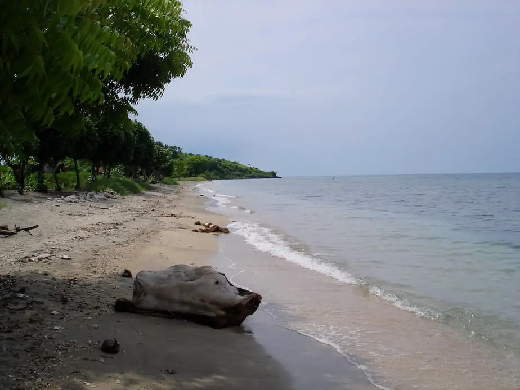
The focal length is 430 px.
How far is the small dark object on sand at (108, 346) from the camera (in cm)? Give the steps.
Edge pixels: (100, 346), (119, 346)
Real size: about 19.6 cm
Size in the image = 119 - 100 = 19 px
Distance = focal length * real size / size in the image = 430 * 19.6 / 19 = 443.6 cm
